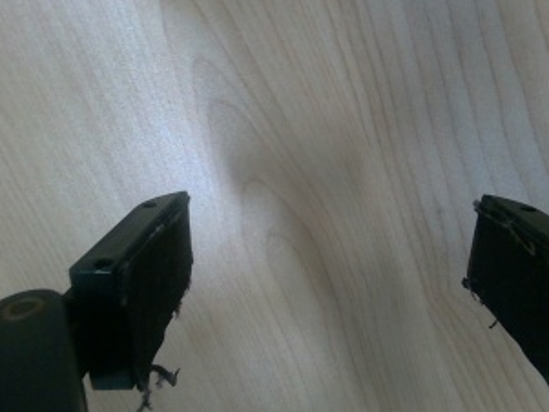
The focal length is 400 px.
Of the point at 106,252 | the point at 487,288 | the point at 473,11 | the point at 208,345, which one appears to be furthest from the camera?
the point at 208,345

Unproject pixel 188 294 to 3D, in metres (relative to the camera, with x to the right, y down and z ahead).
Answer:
(-0.032, 0.033, 0.151)

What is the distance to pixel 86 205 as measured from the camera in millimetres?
145

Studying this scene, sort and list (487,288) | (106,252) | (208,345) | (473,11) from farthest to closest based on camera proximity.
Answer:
(208,345) > (473,11) > (487,288) > (106,252)

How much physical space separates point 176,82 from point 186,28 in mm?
18

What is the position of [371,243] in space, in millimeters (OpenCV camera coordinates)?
(36, 14, 144)

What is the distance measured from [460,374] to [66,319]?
0.489 feet

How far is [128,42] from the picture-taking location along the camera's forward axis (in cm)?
13.2

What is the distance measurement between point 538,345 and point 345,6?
0.110 meters

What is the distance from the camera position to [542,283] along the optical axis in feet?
0.247

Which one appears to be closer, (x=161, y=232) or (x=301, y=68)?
(x=161, y=232)

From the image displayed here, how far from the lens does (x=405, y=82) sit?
0.431ft

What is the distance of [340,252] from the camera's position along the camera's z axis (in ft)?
0.477

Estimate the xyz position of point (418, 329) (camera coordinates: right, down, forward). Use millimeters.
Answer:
(56, 48, 151)

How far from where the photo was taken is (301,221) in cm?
14.3

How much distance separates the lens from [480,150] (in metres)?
0.135

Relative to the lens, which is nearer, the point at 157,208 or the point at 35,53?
the point at 157,208

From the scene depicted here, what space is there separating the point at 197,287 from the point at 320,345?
0.052 m

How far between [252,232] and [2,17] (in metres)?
0.109

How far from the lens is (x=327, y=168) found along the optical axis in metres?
0.139

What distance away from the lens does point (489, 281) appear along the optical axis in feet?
0.304

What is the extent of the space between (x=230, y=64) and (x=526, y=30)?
0.323ft

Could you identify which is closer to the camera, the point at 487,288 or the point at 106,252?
the point at 106,252
